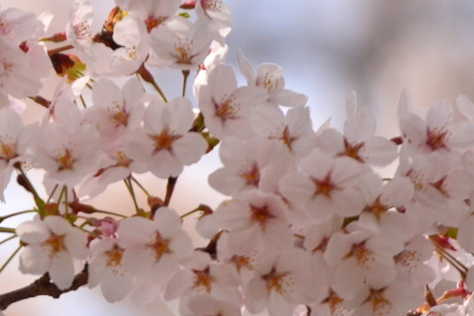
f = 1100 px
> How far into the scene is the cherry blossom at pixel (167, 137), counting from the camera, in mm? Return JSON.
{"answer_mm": 476}
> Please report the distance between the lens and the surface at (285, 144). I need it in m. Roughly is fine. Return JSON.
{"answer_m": 0.47}
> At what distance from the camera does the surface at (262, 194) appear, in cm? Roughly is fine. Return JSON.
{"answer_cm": 46}
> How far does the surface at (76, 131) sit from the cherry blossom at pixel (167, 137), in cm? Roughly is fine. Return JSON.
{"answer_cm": 4}
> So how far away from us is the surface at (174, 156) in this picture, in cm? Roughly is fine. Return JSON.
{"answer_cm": 47}
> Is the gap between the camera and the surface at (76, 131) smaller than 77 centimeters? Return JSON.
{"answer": true}
